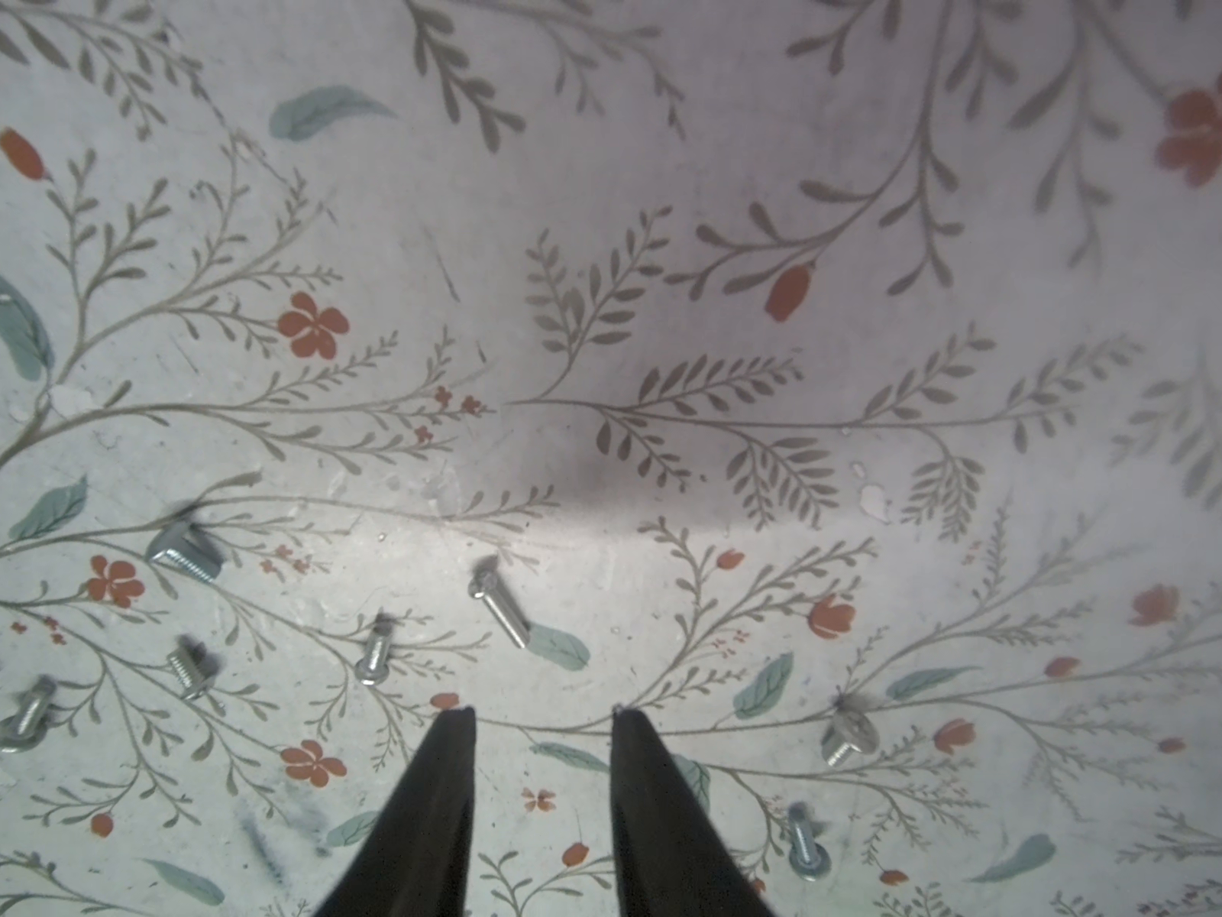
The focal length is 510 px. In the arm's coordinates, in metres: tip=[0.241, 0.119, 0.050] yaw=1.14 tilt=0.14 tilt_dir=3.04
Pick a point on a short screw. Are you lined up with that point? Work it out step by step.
Short screw: pixel (176, 545)
Where the gripper would land: (550, 600)
Gap right in the picture: about -0.090 m
Gap up in the picture: about 0.017 m
Picture right, in the arm's axes = (cos(yaw), sin(yaw)) = (cos(1.14), sin(1.14)) = (0.418, 0.909)
Picture up, in the arm's axes = (-sin(yaw), cos(yaw)) = (-0.909, 0.418)
Move = gap right * picture right + gap up * picture up = -0.090 * (0.418, 0.909) + 0.017 * (-0.909, 0.418) = (-0.053, -0.075) m
New position = tip + move = (0.241, 0.119) + (-0.053, -0.075) = (0.188, 0.044) m
Length of the move = sqrt((-0.053)^2 + (-0.075)^2) = 0.092 m
Lined up (within 0.02 m)? 0.092 >= 0.02, so no
